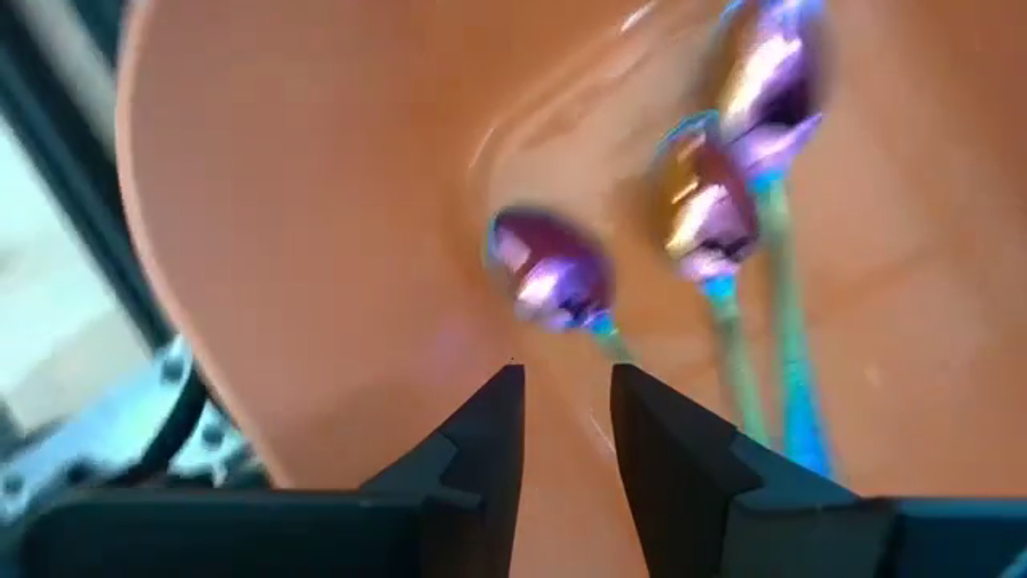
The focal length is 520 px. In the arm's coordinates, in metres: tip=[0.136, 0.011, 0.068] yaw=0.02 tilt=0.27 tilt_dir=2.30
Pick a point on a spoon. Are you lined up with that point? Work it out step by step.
Spoon: at (551, 264)
Spot straight below the gripper: (585, 318)
Gap right in the picture ≈ -0.012 m
Gap up in the picture ≈ 0.019 m
Picture right, in the arm's axes = (cos(yaw), sin(yaw)) = (cos(0.02), sin(0.02)) = (1.000, 0.020)
Picture up, in the arm's axes = (-sin(yaw), cos(yaw)) = (-0.020, 1.000)
Move = gap right × picture right + gap up × picture up = -0.012 × (1.000, 0.020) + 0.019 × (-0.020, 1.000) = (-0.012, 0.019) m
Target = tip + move = (0.136, 0.011) + (-0.012, 0.019) = (0.124, 0.030) m
Length of the move = √((-0.012)² + 0.019²) = 0.022 m
Lined up (within 0.02 m)? 0.022 ≥ 0.02, so no
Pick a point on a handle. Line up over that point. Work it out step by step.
Handle: at (718, 288)
Spot straight below the gripper: (585, 318)
Gap right in the picture ≈ 0.045 m
Gap up in the picture ≈ 0.011 m
Picture right, in the arm's axes = (cos(yaw), sin(yaw)) = (cos(0.02), sin(0.02)) = (1.000, 0.020)
Picture up, in the arm's axes = (-sin(yaw), cos(yaw)) = (-0.020, 1.000)
Move = gap right × picture right + gap up × picture up = 0.045 × (1.000, 0.020) + 0.011 × (-0.020, 1.000) = (0.045, 0.012) m
Target = tip + move = (0.136, 0.011) + (0.045, 0.012) = (0.181, 0.023) m
Length of the move = √(0.045² + 0.012²) = 0.047 m
Lined up before the move (within 0.02 m)? 0.047 ≥ 0.02, so no
